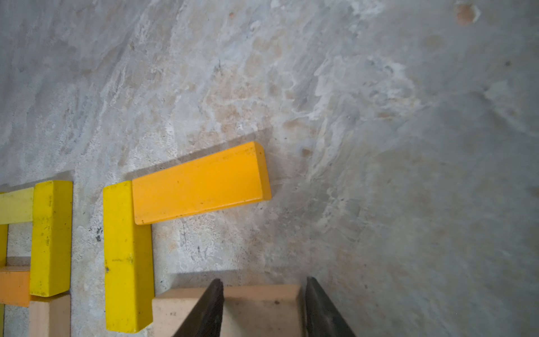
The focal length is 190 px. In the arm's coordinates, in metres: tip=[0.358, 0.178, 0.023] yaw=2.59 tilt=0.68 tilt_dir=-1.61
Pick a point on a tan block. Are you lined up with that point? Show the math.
Tan block: at (262, 309)
Spot straight below the gripper: (266, 281)
Error right in the image: about 0.001 m
Error up in the image: about -0.010 m
Image right, in the arm's axes = (cos(yaw), sin(yaw)) = (cos(2.59), sin(2.59)) = (-0.852, 0.524)
Image up, in the arm's axes = (-sin(yaw), cos(yaw)) = (-0.524, -0.852)
Move = error right * image right + error up * image up = 0.001 * (-0.852, 0.524) + (-0.010) * (-0.524, -0.852) = (0.004, 0.009) m
Target = tip + move = (0.358, 0.178) + (0.004, 0.009) = (0.362, 0.187) m
Length of the move = sqrt(0.004^2 + 0.009^2) = 0.010 m
Lined up (within 0.02 m)? 0.010 < 0.02, so yes
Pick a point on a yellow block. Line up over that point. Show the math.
Yellow block: at (221, 180)
Spot straight below the gripper: (266, 281)
Error right in the image: about -0.022 m
Error up in the image: about 0.050 m
Image right, in the arm's axes = (cos(yaw), sin(yaw)) = (cos(2.59), sin(2.59)) = (-0.852, 0.524)
Image up, in the arm's axes = (-sin(yaw), cos(yaw)) = (-0.524, -0.852)
Move = error right * image right + error up * image up = -0.022 * (-0.852, 0.524) + 0.050 * (-0.524, -0.852) = (-0.007, -0.054) m
Target = tip + move = (0.358, 0.178) + (-0.007, -0.054) = (0.351, 0.124) m
Length of the move = sqrt((-0.007)^2 + (-0.054)^2) = 0.054 m
Lined up to begin with (within 0.02 m)? 0.054 >= 0.02, so no
